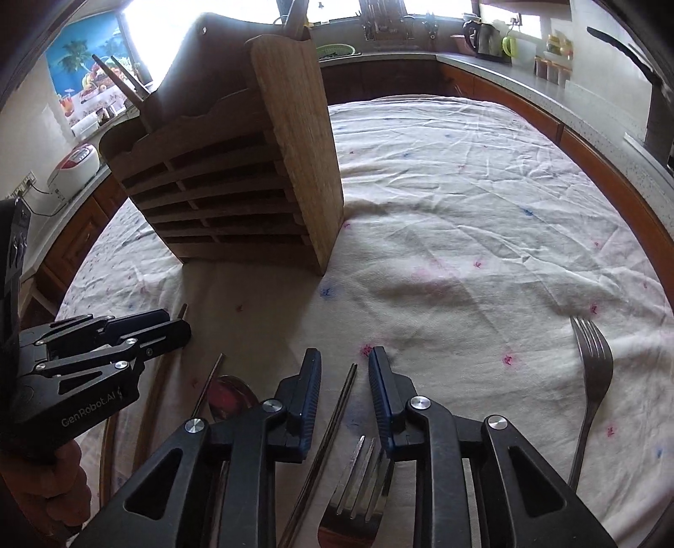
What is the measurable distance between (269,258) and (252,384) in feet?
0.267

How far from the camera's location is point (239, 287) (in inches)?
6.66

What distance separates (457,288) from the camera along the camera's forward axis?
0.140 metres

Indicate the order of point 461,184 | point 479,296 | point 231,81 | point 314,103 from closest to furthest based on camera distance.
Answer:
point 231,81, point 314,103, point 479,296, point 461,184

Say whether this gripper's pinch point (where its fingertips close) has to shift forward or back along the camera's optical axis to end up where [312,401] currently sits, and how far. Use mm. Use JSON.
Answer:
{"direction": "back", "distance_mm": 44}

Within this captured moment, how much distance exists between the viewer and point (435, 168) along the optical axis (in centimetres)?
21.5

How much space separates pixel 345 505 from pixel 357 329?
0.091m

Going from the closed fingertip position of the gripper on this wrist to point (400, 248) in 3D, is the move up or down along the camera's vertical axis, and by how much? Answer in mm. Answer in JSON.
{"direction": "up", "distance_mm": 63}

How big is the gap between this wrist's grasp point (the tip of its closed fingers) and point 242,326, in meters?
0.068

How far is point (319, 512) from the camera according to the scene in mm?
85

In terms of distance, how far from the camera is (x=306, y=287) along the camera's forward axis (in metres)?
0.161

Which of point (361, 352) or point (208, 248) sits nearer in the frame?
point (361, 352)

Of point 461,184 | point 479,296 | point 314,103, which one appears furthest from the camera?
point 461,184

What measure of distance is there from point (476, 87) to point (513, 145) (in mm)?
579

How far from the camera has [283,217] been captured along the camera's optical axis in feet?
0.432

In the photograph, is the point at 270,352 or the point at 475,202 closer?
the point at 270,352

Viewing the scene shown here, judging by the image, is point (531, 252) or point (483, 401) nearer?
point (483, 401)

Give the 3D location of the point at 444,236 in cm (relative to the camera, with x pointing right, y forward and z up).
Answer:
(6.9, 16.4, 3.6)

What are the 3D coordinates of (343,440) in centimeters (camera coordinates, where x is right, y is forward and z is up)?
(0.0, 10.5, -6.9)

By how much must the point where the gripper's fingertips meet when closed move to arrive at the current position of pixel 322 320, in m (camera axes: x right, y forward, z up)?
(-0.013, 0.016, 0.019)

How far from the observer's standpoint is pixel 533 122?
1.118 ft

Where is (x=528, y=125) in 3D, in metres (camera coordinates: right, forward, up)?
(0.299, 0.275, 0.264)

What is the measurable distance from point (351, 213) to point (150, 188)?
0.149 meters

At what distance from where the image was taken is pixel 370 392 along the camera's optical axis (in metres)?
0.117

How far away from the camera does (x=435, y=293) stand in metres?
0.141

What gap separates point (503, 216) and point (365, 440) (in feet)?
0.590

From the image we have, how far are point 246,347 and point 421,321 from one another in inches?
3.94
